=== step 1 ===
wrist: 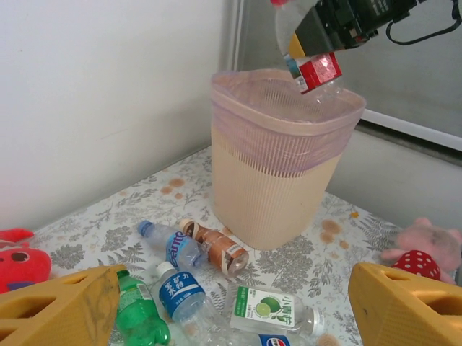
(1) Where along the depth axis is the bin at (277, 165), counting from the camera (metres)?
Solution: 0.462 m.
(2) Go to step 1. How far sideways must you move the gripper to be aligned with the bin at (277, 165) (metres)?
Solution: Right: 0.075 m.
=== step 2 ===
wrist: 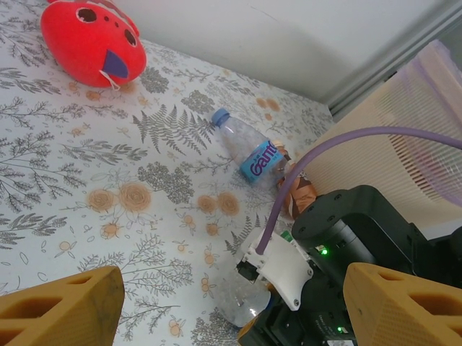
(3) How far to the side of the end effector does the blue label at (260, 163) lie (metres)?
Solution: Right: 0.047 m.
